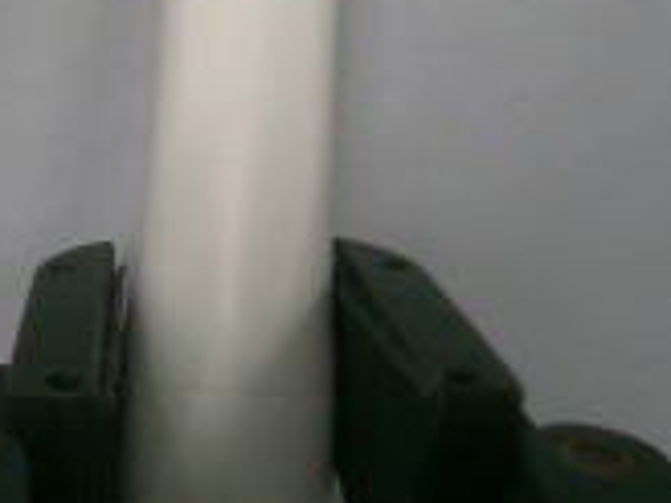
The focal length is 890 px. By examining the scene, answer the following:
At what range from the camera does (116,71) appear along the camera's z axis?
0.114 meters

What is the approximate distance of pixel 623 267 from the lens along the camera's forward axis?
0.396 feet

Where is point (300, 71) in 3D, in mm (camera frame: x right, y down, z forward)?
(-4, -17, 86)

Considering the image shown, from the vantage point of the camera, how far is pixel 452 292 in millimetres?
117

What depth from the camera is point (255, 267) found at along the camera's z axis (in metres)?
0.082

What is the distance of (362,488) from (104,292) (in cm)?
3.0

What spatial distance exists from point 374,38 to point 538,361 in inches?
1.79

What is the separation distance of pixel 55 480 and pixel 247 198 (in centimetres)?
3.1

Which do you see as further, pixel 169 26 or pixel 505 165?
pixel 505 165

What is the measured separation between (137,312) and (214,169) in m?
0.016

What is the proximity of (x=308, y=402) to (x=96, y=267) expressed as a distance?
0.082ft

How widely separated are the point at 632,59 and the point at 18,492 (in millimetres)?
95

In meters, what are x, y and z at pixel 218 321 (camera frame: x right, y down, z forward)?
(-0.011, 0.006, 0.081)

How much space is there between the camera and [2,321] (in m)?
0.108

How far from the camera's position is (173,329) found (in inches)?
3.26

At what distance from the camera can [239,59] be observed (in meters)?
0.085

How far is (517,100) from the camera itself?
12.1 centimetres

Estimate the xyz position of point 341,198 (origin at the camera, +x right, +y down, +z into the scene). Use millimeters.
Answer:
(0, -7, 116)

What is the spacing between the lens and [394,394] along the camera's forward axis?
78 mm

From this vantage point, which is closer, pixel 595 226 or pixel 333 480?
pixel 333 480

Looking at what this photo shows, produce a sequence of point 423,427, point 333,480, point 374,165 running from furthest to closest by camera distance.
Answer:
1. point 374,165
2. point 333,480
3. point 423,427

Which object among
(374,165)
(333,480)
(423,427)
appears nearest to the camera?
(423,427)

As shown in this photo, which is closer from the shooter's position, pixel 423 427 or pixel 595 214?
pixel 423 427
